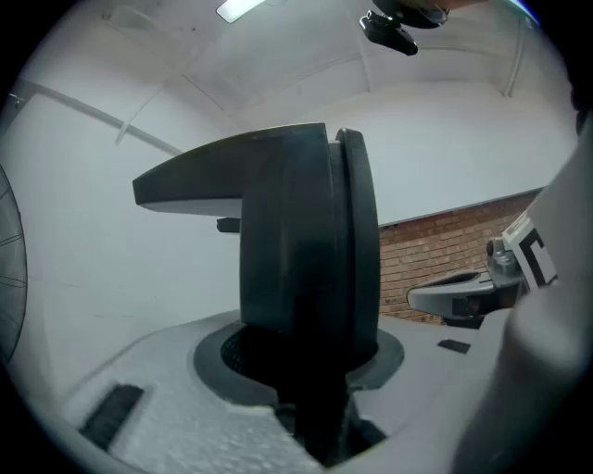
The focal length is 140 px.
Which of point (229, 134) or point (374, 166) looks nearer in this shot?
point (374, 166)

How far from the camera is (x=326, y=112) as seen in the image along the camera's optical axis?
1475mm

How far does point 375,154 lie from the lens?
1066mm

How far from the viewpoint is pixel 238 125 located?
157.2 cm

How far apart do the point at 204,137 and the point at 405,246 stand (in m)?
2.103

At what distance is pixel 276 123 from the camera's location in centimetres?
170.5

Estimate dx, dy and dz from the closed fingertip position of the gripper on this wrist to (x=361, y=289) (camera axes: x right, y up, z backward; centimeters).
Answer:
(2.0, 3.0, 5.6)

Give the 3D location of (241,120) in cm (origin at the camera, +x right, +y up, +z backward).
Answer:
(-79.3, 163.5, -158.6)

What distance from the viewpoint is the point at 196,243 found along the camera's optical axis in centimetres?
98.2

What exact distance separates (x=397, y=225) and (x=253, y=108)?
2.204 m

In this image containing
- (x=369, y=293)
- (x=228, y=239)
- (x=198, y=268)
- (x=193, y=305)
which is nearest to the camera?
(x=369, y=293)

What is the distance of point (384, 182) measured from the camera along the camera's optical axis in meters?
0.980

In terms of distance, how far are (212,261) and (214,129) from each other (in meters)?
1.441

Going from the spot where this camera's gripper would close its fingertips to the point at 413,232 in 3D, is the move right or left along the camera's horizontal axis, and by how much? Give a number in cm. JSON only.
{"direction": "right", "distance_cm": 92.7}

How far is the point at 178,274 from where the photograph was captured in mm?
795

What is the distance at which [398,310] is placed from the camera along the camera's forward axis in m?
0.853

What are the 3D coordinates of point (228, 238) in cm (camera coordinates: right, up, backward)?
(-67.0, -3.4, -128.4)

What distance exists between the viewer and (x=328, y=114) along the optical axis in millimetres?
1452

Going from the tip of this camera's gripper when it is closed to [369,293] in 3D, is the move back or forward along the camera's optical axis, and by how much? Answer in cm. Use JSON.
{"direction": "back", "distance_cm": 5.7}

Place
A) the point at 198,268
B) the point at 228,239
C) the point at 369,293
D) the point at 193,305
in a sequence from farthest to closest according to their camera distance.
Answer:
the point at 228,239, the point at 198,268, the point at 193,305, the point at 369,293

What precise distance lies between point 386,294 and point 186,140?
214.9 cm

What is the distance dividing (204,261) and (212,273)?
4.93 inches

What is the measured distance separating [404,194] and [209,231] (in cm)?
162.4

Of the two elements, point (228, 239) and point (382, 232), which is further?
point (228, 239)

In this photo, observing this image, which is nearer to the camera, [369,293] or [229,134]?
[369,293]

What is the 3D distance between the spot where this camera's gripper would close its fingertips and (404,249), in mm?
1183

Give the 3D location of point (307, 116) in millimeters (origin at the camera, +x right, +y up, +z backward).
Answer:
(144, 1680, -1615)
